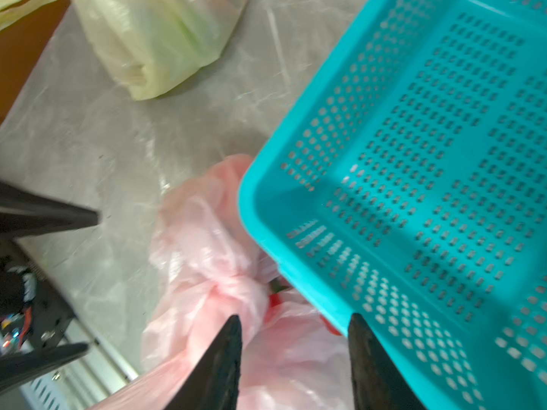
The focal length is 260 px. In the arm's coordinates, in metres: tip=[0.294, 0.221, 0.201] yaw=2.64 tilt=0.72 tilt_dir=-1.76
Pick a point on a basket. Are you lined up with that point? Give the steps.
Basket: pixel (453, 199)
Spot straight below the gripper: (328, 292)
Offset right in the picture ≈ 0.112 m
Offset up in the picture ≈ 0.070 m
Picture right, in the arm's axes = (cos(yaw), sin(yaw)) = (cos(2.64), sin(2.64)) = (-0.877, 0.481)
Picture up, in the arm's axes = (-sin(yaw), cos(yaw)) = (-0.481, -0.877)
Move = offset right × picture right + offset up × picture up = 0.112 × (-0.877, 0.481) + 0.070 × (-0.481, -0.877) = (-0.132, -0.008) m
Target = tip + move = (0.294, 0.221) + (-0.132, -0.008) = (0.162, 0.213) m
Distance to move = √((-0.132)² + (-0.008)²) = 0.132 m
Lined up (within 0.02 m)? 0.132 ≥ 0.02, so no
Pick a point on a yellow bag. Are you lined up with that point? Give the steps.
Yellow bag: pixel (157, 11)
Spot straight below the gripper: (328, 292)
Offset right in the picture ≈ -0.199 m
Offset up in the picture ≈ 0.275 m
Picture right, in the arm's axes = (cos(yaw), sin(yaw)) = (cos(2.64), sin(2.64)) = (-0.877, 0.481)
Picture up, in the arm's axes = (-sin(yaw), cos(yaw)) = (-0.481, -0.877)
Move = offset right × picture right + offset up × picture up = -0.199 × (-0.877, 0.481) + 0.275 × (-0.481, -0.877) = (0.042, -0.337) m
Target = tip + move = (0.294, 0.221) + (0.042, -0.337) = (0.336, -0.116) m
Distance to move = √(0.042² + (-0.337)²) = 0.340 m
Lined up (within 0.02 m)? 0.340 ≥ 0.02, so no
